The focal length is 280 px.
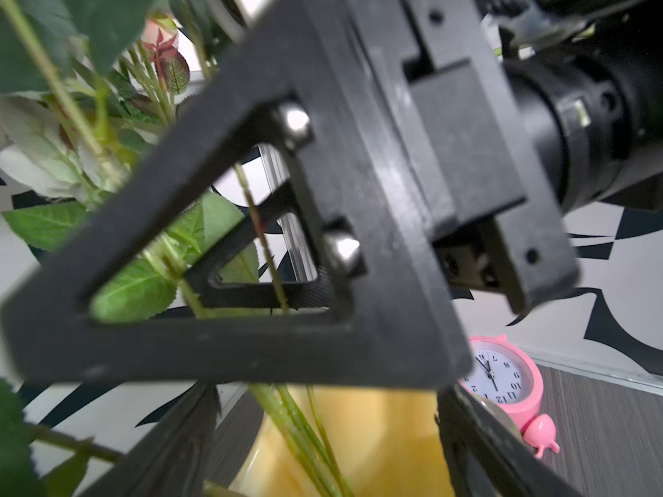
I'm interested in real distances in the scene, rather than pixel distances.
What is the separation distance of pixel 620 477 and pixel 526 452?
1.239 ft

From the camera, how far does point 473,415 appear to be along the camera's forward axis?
0.251 ft

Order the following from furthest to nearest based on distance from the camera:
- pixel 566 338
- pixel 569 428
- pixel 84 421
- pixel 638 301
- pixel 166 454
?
pixel 566 338 > pixel 638 301 > pixel 569 428 > pixel 84 421 > pixel 166 454

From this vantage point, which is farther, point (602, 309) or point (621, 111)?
point (602, 309)

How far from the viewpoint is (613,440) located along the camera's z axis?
32.2cm

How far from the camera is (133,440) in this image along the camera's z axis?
13.39 inches

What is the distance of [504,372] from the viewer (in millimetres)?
371

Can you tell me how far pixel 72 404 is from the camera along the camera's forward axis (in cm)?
28.4

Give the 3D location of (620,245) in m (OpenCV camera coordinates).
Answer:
(0.355, -0.003, 0.354)

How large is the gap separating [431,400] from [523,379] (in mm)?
273

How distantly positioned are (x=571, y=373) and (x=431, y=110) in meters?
0.487

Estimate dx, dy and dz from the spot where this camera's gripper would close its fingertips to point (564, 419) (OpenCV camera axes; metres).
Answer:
(0.279, 0.143, 0.249)

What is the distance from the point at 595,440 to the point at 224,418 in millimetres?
463

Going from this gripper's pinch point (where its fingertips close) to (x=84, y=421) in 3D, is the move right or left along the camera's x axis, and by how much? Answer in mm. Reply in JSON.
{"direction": "left", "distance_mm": 263}

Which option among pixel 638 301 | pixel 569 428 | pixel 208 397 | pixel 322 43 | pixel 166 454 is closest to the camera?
pixel 322 43

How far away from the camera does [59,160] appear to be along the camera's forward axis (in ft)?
0.395

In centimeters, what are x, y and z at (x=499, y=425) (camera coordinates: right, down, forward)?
(4.3, 4.3, 7.4)

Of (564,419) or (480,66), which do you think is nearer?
(480,66)

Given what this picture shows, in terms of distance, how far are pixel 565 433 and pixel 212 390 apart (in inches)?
16.57

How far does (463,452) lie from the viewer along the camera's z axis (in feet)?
0.272

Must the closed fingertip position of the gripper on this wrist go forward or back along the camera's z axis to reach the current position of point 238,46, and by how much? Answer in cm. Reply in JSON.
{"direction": "back", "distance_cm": 5.1}

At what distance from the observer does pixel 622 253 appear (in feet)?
1.171

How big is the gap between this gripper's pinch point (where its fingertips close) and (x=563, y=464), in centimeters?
37.0

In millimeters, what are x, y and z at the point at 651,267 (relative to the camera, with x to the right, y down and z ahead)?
(387, 22, 351)

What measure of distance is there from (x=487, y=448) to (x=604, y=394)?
1.434ft

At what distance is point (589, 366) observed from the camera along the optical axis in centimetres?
42.5

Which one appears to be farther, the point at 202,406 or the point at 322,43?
the point at 202,406
